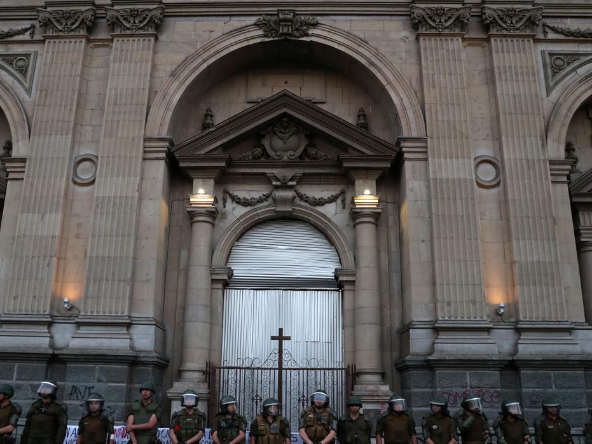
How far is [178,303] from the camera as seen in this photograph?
17.8 meters

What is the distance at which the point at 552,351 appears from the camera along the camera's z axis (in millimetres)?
15695

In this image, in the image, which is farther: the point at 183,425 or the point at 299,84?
the point at 299,84

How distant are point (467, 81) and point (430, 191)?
3722 mm

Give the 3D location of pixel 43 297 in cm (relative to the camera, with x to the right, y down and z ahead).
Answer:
(-672, 201, 1620)

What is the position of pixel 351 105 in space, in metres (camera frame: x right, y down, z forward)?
(1.79, -3.77, 20.05)

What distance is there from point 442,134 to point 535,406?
7.59m

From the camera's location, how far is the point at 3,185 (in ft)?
60.5

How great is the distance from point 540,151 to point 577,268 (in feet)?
11.0

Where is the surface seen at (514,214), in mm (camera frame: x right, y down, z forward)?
(5943, -217, 16953)

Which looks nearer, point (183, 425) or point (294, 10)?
point (183, 425)

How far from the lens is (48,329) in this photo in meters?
16.0

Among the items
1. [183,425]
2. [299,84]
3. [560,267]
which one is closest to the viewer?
[183,425]

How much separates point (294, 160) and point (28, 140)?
8002mm

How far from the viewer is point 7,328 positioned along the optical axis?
15918 millimetres

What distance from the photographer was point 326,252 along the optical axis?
18837 millimetres

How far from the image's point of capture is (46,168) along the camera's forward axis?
685 inches

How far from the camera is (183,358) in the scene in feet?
55.5

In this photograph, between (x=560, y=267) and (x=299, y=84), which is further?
(x=299, y=84)

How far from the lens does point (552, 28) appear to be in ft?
63.0

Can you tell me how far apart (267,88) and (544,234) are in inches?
376

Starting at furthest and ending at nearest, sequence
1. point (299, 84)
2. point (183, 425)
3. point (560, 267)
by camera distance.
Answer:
point (299, 84) > point (560, 267) > point (183, 425)

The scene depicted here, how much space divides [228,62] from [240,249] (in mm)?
5908
